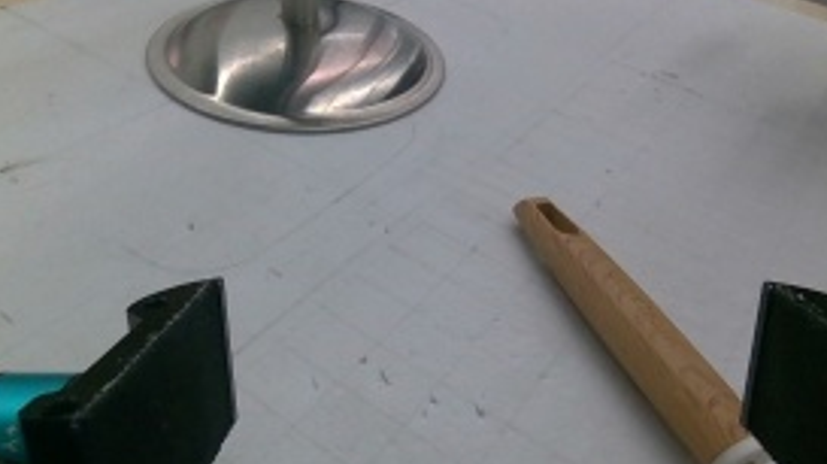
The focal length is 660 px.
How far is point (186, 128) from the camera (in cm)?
28.3
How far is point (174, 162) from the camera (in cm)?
26.6
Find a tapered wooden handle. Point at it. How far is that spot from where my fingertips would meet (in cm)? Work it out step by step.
Where the fingertips would meet: at (480, 325), depth ≈ 11.4 cm
Tapered wooden handle: at (667, 365), depth ≈ 19.5 cm
Forward = object depth - fingertip depth = 19.5 - 11.4 = 8.1 cm
Right of the fingertips ≈ 6.3 cm
Down from the fingertips ≈ 1.7 cm
Straight-line distance = √(forward² + right² + down²) = √(8.1² + 6.3² + 1.7²) = 10.4 cm
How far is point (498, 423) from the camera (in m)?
0.196
